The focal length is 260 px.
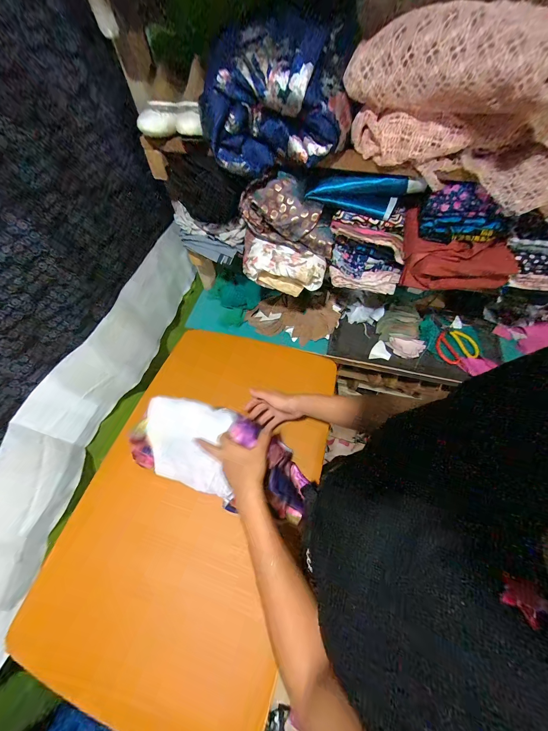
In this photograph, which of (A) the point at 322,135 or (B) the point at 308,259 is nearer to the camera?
(A) the point at 322,135

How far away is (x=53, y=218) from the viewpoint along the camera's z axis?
50.3 centimetres

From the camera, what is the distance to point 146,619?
47.7 centimetres

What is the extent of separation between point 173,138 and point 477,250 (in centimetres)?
67.6

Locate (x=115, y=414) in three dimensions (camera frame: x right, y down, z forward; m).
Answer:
(-0.488, 0.150, 0.803)

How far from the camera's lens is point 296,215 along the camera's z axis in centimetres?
57.2

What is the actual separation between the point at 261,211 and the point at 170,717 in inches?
35.80

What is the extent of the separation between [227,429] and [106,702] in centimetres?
44.7

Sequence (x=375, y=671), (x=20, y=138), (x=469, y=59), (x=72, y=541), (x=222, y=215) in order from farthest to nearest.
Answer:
(x=222, y=215)
(x=72, y=541)
(x=20, y=138)
(x=469, y=59)
(x=375, y=671)

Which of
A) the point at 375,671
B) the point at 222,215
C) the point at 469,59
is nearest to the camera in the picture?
the point at 375,671

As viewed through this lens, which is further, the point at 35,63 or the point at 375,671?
the point at 35,63

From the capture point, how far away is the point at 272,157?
519 mm

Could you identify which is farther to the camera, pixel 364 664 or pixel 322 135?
pixel 322 135

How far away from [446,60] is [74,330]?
2.626 feet

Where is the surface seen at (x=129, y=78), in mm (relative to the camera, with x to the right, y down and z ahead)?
(-305, -606, 551)

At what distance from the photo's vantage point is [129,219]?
2.195 feet

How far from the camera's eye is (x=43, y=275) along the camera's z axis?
0.501 meters

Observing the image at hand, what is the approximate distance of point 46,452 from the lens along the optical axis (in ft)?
1.976

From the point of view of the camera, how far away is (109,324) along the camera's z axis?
2.409ft

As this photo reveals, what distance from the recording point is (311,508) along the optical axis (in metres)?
0.470

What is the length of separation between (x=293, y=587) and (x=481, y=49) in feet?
2.384

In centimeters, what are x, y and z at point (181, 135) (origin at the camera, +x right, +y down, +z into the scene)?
(-18.6, -46.4, 52.7)

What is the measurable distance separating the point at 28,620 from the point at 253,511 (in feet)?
1.449
